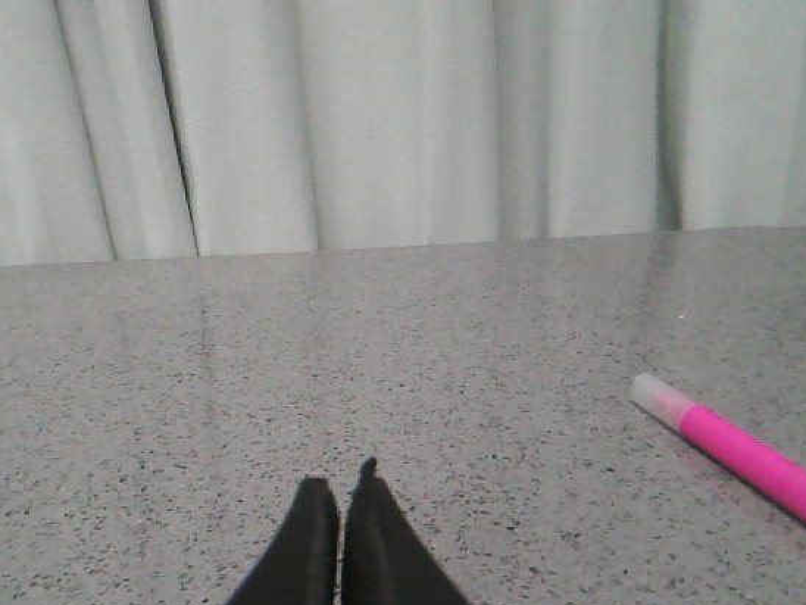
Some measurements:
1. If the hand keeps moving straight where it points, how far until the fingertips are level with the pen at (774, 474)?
roughly 5.1 in
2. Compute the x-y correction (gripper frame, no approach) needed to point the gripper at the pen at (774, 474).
6.3 in to the right, 2.9 in down
